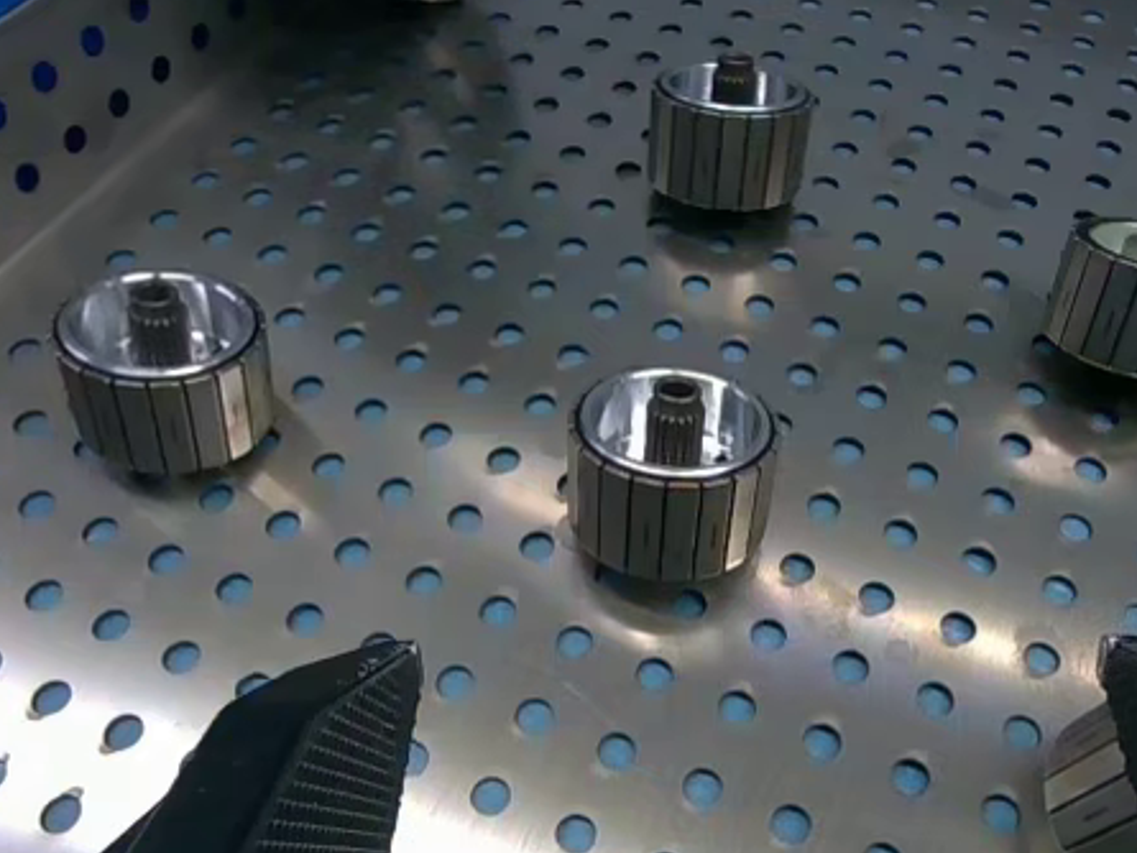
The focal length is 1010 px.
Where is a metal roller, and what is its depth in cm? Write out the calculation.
Location: (164, 353)
Edges: (152, 272), (177, 472)
Size in pixels = √((177 - 152)² + (472 - 272)²) = 202 px
True size ≈ 4.0 cm
Depth = focal length × true size / size in pixels = 1010 × 4.0 / 202 = 20.0 cm
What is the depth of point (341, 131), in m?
0.285
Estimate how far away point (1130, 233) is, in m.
0.231
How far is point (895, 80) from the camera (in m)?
0.312
